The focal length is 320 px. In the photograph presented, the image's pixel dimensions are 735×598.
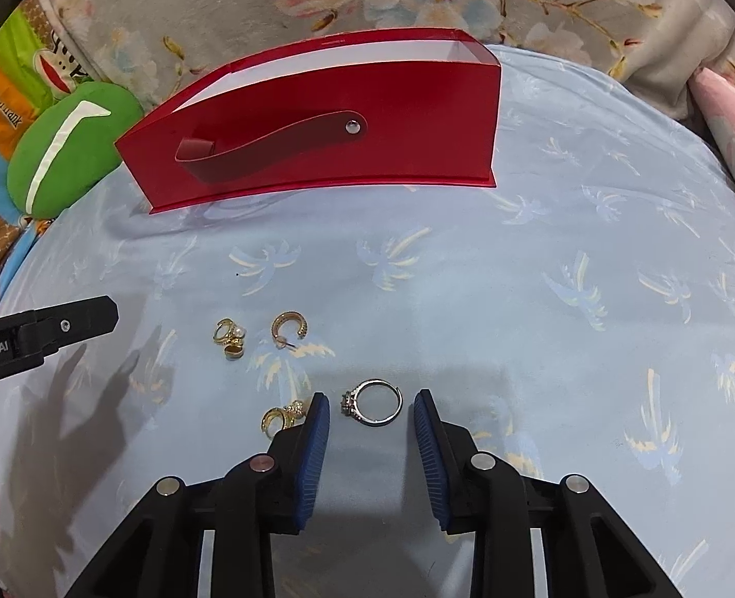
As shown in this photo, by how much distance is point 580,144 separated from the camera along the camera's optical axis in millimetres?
256

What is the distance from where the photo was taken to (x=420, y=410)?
106 millimetres

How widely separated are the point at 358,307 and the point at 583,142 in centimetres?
31.3

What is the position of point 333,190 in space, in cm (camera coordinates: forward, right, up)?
(22.9, -2.5, 8.1)

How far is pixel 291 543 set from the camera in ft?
0.31

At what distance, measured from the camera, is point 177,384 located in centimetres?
14.5

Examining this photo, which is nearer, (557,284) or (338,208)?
(557,284)

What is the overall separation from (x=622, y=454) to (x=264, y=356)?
0.17 m

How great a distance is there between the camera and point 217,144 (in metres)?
0.21

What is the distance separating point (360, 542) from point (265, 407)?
2.82 inches

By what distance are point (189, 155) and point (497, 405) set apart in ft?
0.83

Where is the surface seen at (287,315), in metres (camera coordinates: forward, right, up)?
(0.161, -0.041, -0.008)

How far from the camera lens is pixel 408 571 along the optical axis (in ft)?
0.27

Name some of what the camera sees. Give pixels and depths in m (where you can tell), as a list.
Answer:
- pearl (239, 330): 0.157 m
- gold hoop (288, 329)
- pale blue palm-print sheet (551, 338): 0.133 m
- stone (350, 405): 0.127 m
- gold earring (281, 415): 0.129 m

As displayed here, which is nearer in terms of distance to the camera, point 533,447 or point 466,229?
point 533,447

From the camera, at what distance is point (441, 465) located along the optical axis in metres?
0.08

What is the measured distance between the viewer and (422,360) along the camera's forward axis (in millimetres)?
137

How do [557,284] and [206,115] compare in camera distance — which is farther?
[206,115]
